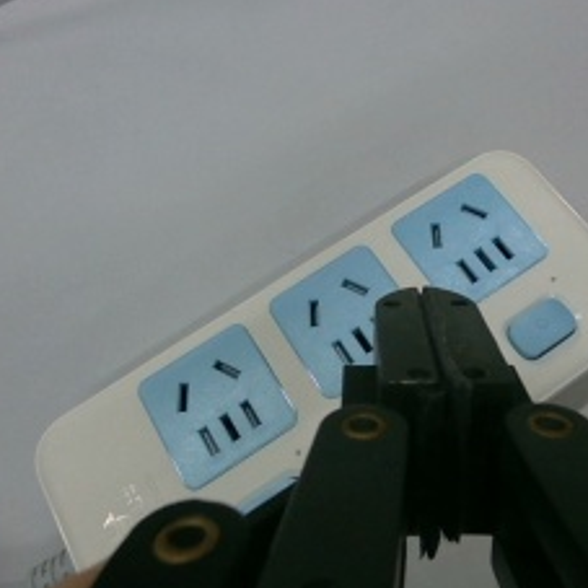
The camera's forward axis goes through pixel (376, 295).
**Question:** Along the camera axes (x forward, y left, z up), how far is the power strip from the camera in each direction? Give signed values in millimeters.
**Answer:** (149, 47, -35)

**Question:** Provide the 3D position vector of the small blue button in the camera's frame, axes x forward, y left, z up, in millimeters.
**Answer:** (153, -46, -8)

